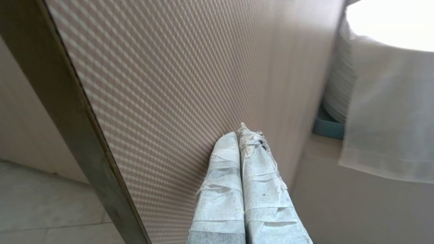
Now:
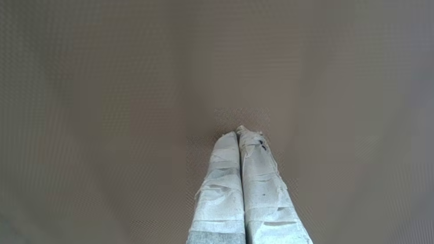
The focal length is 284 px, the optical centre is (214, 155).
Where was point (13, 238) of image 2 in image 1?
[10, 191]
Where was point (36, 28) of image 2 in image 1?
out of view
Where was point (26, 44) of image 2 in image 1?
out of view
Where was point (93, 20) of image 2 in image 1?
out of view
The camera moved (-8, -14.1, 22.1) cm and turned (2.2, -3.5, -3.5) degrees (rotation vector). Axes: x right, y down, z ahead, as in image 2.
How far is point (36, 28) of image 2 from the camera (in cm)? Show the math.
Same point in image 1: out of view, so can't triangulate
Depth ≈ 9.4 cm
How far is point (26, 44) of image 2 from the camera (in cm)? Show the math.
Same point in image 1: out of view, so can't triangulate
Depth ≈ 9.7 cm
